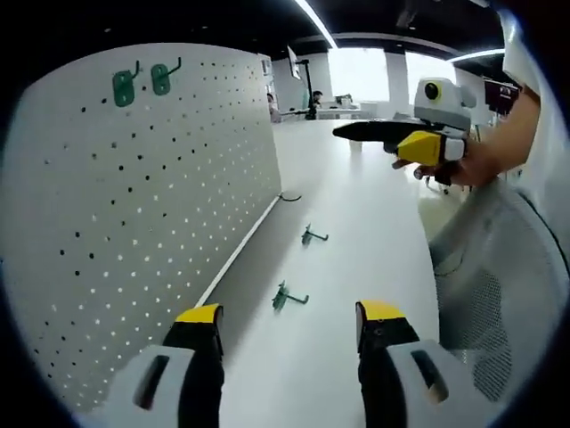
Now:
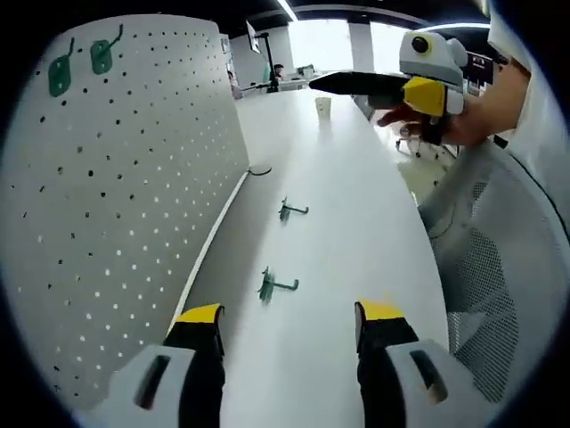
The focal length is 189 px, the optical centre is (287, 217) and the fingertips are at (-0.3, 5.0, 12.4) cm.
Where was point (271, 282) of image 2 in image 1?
[285, 294]
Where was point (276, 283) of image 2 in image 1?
[289, 296]
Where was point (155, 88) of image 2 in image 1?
[205, 114]
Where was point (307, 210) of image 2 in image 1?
[327, 238]
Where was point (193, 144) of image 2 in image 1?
[234, 166]
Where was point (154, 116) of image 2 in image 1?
[203, 138]
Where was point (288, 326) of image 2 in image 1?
[294, 335]
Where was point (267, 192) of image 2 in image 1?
[294, 218]
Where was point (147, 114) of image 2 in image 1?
[197, 136]
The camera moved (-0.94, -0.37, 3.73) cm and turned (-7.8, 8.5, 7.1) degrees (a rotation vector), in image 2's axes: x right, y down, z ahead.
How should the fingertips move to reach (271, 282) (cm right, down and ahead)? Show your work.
Match in image 1: (285, 294)
Lens distortion: too large to triangulate
Depth ≈ 22.6 cm
Right of the camera ≈ -2.0 cm
Down from the camera ≈ 8.1 cm
From the fingertips = (right, down, depth) - fingertips = (-2.0, 8.1, 22.6) - (-0.3, 5.0, 12.4) = (-1.7, 3.1, 10.2) cm
Between the fingers? no
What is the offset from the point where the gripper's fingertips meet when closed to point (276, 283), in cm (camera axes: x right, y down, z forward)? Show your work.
Match in image 1: (289, 296)
Lens distortion: too large to triangulate
Depth ≈ 22.3 cm
Right of the camera ≈ -1.4 cm
Down from the camera ≈ 8.1 cm
From the fingertips = (right, down, depth) - fingertips = (-1.4, 8.1, 22.3) - (-0.3, 5.0, 12.4) = (-1.1, 3.1, 9.9) cm
Between the fingers? no
